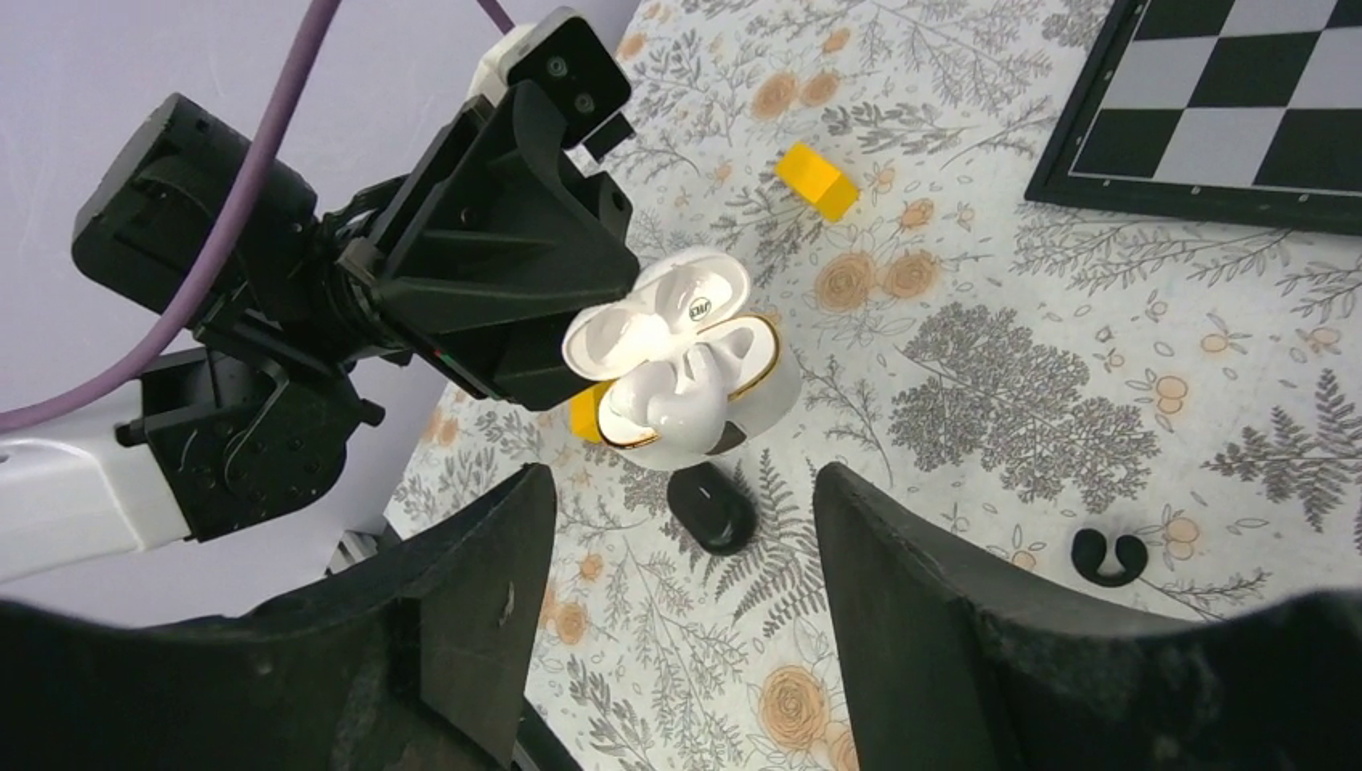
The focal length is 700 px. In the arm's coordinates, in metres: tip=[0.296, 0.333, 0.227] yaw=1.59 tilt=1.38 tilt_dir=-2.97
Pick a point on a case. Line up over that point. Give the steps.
Case: pixel (697, 362)
Spot straight below the gripper: (1008, 605)
Error right in the picture ≈ -0.003 m
Error up in the picture ≈ 0.034 m
Picture right, in the arm's axes = (cos(yaw), sin(yaw)) = (cos(1.59), sin(1.59)) = (-0.019, 1.000)
Picture up, in the arm's axes = (-sin(yaw), cos(yaw)) = (-1.000, -0.019)
Move = error right × picture right + error up × picture up = -0.003 × (-0.019, 1.000) + 0.034 × (-1.000, -0.019) = (-0.034, -0.004) m
New position = tip + move = (0.296, 0.333) + (-0.034, -0.004) = (0.262, 0.329) m
Length of the move = √((-0.034)² + (-0.004)²) = 0.034 m
Lined up before the move (within 0.02 m)? 0.034 ≥ 0.02, so no
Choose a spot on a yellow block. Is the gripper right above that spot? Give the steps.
Yellow block: pixel (810, 175)
Spot straight below the gripper: (1008, 605)
Error right in the picture ≈ -0.057 m
Error up in the picture ≈ 0.259 m
Picture right, in the arm's axes = (cos(yaw), sin(yaw)) = (cos(1.59), sin(1.59)) = (-0.019, 1.000)
Picture up, in the arm's axes = (-sin(yaw), cos(yaw)) = (-1.000, -0.019)
Move = error right × picture right + error up × picture up = -0.057 × (-0.019, 1.000) + 0.259 × (-1.000, -0.019) = (-0.258, -0.062) m
New position = tip + move = (0.296, 0.333) + (-0.258, -0.062) = (0.038, 0.271) m
Length of the move = √((-0.258)² + (-0.062)²) = 0.265 m
Lined up (within 0.02 m)? 0.265 ≥ 0.02, so no
